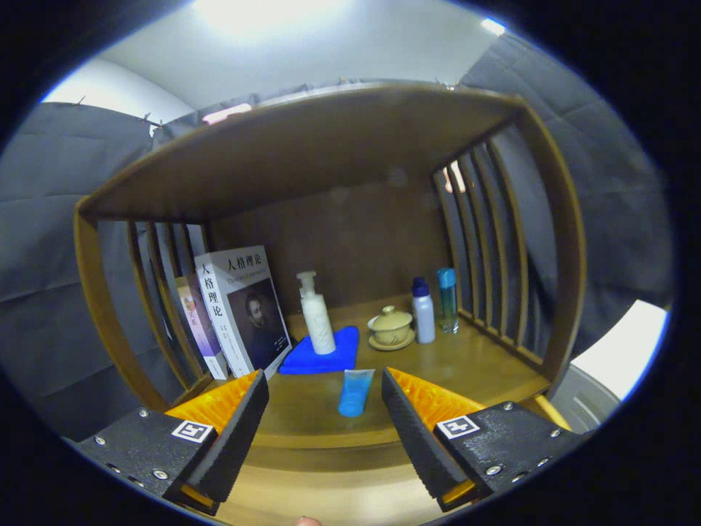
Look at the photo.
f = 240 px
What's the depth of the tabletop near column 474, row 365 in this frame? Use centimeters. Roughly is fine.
30 cm.
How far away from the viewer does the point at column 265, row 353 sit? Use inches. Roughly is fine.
14 in.
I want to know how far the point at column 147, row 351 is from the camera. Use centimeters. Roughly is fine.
59 cm.
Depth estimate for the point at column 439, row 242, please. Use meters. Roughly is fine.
0.51 m.
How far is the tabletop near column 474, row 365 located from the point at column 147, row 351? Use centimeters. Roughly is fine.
100 cm.
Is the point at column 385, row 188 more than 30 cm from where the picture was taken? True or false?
True.
